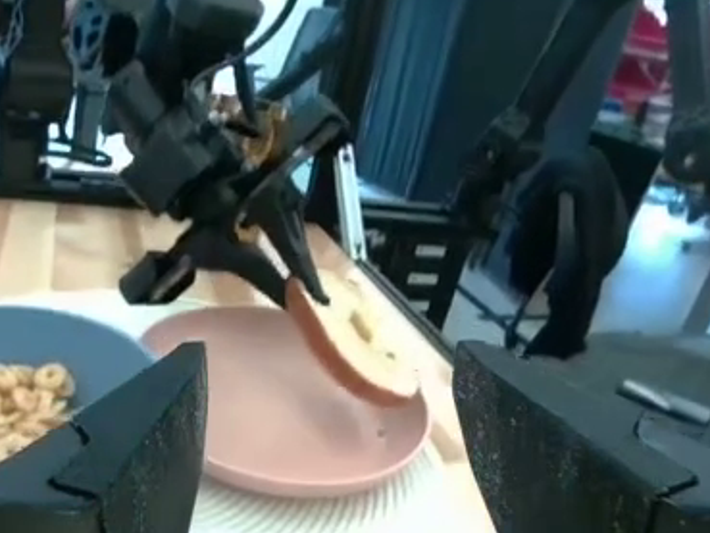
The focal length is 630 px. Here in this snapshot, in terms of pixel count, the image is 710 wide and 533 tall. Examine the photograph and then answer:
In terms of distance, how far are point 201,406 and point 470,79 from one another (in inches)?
137.48

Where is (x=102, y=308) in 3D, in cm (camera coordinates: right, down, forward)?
(-19.9, 3.3, 47.0)

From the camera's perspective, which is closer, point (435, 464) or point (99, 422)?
point (99, 422)

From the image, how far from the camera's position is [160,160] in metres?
0.34

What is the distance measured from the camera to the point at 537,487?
0.08 meters

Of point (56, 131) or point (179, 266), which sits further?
point (56, 131)

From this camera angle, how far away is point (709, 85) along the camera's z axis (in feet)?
2.85

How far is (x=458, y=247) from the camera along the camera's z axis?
0.94m

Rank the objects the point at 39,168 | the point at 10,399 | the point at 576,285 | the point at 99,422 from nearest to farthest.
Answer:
the point at 99,422 → the point at 10,399 → the point at 39,168 → the point at 576,285

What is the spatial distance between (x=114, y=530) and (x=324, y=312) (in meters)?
0.32

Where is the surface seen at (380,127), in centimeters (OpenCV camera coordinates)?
(14.5, -88.0, 400.7)

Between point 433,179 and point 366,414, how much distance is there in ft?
11.25

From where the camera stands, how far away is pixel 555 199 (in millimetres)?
1233

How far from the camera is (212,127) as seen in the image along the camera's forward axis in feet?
1.19

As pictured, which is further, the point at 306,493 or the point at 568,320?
the point at 568,320

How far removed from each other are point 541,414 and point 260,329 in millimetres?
414

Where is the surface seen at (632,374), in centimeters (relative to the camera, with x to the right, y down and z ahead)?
(53.9, 21.2, 130.2)

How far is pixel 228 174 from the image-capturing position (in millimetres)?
380

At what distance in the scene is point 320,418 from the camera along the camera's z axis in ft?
1.33

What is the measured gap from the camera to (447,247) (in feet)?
3.04

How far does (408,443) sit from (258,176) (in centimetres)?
18.8

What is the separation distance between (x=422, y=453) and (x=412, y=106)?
3.65 meters

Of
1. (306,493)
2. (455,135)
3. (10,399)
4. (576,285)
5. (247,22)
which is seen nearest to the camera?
(10,399)
